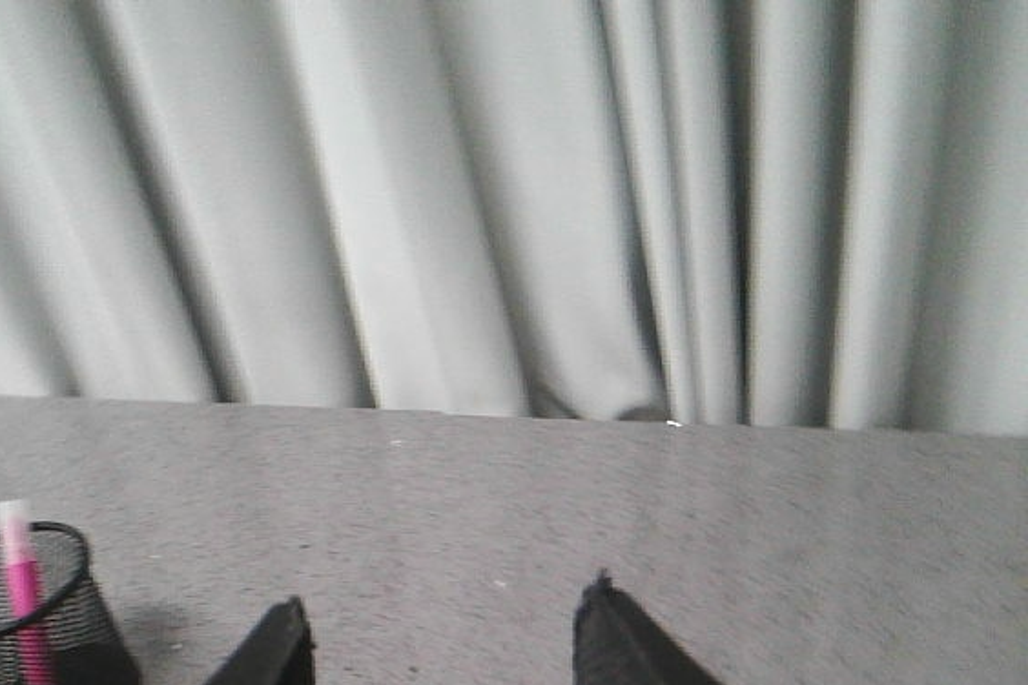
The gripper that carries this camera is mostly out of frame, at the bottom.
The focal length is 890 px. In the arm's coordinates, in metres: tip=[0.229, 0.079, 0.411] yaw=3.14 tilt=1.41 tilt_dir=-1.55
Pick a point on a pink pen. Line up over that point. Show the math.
Pink pen: at (20, 569)
Going straight down, the gripper lands: below the image
Gap right in the image ≈ -0.264 m
Gap up in the image ≈ 0.301 m
Image right, in the arm's axes = (cos(yaw), sin(yaw)) = (cos(3.14), sin(3.14)) = (-1.000, 0.002)
Image up, in the arm's axes = (-sin(yaw), cos(yaw)) = (-0.002, -1.000)
Move = gap right * image right + gap up * image up = -0.264 * (-1.000, 0.002) + 0.301 * (-0.002, -1.000) = (0.263, -0.302) m
New position = tip + move = (0.229, 0.079) + (0.263, -0.302) = (0.492, -0.223) m
Length of the move = sqrt(0.263^2 + (-0.302)^2) = 0.400 m
Lined up before moving (within 0.02 m)? 0.400 >= 0.02, so no
